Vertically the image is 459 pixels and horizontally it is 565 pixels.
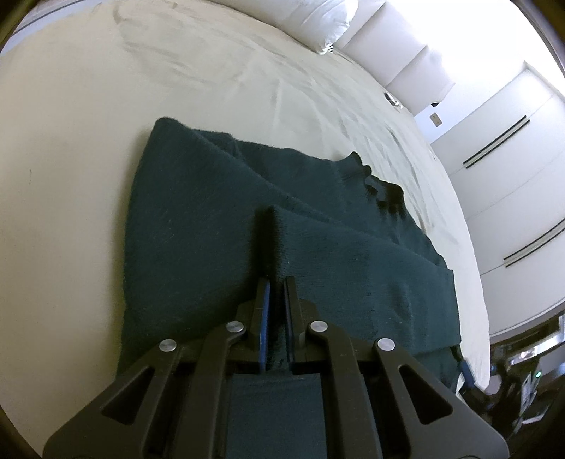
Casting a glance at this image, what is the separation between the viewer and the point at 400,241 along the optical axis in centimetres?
26.2

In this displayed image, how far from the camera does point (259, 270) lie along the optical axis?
0.426 feet

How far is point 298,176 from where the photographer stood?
0.20m

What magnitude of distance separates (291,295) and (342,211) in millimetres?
135

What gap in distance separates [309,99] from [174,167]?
0.31 metres

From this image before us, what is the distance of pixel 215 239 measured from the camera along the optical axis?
12.6 cm

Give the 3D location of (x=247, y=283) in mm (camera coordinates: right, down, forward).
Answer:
(-17, 29, 123)

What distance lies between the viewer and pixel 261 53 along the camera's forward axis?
0.34 meters

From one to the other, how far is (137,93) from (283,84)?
0.24m

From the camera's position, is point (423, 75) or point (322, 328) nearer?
point (322, 328)

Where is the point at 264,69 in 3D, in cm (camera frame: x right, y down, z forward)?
(-2.2, -27.8, 30.4)

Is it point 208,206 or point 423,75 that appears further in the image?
point 423,75

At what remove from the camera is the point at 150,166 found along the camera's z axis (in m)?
0.12

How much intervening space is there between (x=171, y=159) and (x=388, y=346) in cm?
15.8

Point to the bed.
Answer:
(88, 124)

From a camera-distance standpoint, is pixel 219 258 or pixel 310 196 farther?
pixel 310 196

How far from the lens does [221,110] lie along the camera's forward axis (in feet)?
0.67

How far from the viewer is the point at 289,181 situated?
186 millimetres
